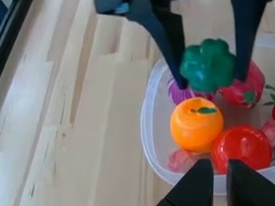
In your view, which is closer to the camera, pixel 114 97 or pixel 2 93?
pixel 114 97

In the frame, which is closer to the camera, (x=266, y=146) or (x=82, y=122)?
(x=266, y=146)

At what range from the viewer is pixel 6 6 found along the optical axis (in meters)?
0.651

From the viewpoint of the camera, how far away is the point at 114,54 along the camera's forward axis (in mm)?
468

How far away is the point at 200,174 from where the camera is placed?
8.9 centimetres

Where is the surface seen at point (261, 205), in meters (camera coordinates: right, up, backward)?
(0.028, -0.023, -0.067)

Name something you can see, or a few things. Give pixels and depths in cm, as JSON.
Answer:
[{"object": "red tomato", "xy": [241, 149], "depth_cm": 26.3}, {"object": "orange fruit", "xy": [197, 124], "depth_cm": 28.7}]

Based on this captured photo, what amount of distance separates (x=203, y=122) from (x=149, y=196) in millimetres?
96

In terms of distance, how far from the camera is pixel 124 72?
440 millimetres

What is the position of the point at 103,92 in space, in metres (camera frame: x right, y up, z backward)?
(-0.042, 0.014, -0.431)

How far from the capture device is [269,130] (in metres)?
0.281

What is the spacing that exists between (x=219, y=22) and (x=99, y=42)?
0.179m

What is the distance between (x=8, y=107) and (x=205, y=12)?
1.001 feet

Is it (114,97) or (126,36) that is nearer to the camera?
(114,97)

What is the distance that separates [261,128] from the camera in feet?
0.944

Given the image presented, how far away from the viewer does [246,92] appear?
0.971ft

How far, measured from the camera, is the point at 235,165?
0.316ft

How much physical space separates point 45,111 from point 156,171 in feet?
0.613
